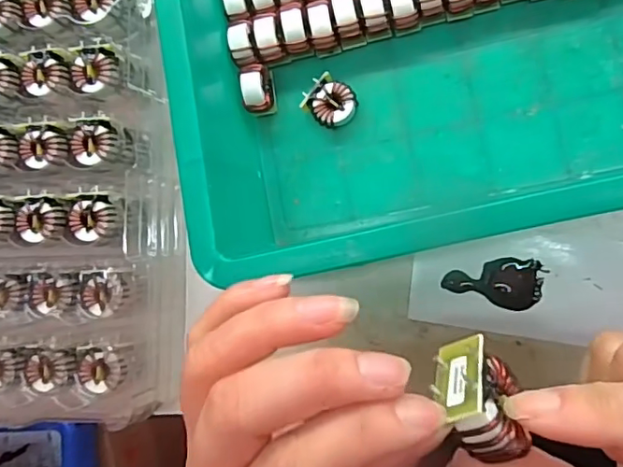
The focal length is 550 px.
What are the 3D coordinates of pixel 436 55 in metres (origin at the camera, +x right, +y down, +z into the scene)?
(0.070, -0.101, 0.297)

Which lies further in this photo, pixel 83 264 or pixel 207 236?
pixel 83 264

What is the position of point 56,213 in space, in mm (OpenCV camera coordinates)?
(-139, -12, 302)

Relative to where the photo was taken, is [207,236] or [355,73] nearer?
[207,236]

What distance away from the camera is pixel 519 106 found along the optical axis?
287mm

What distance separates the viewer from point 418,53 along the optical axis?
0.299 meters

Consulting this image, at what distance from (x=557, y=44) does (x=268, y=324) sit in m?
0.235

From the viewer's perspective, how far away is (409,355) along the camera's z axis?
30.4 cm

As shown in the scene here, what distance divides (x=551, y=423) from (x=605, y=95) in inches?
8.16

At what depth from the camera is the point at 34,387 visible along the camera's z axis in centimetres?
31.0

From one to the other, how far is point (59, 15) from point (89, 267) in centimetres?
14.5

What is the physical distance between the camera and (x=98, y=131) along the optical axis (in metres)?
0.295

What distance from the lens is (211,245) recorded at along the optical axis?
9.61 inches

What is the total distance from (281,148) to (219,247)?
9.5 centimetres

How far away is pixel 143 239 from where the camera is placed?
11.83 inches

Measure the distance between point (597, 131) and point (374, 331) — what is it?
159 mm

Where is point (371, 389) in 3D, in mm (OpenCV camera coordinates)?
(15, 37, 137)

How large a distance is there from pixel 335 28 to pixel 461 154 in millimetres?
97

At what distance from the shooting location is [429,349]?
0.302 m

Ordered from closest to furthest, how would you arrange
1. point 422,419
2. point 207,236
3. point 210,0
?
point 422,419, point 207,236, point 210,0

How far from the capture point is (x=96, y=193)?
0.293m

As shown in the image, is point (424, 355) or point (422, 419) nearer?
point (422, 419)

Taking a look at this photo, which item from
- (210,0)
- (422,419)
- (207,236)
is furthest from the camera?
(210,0)
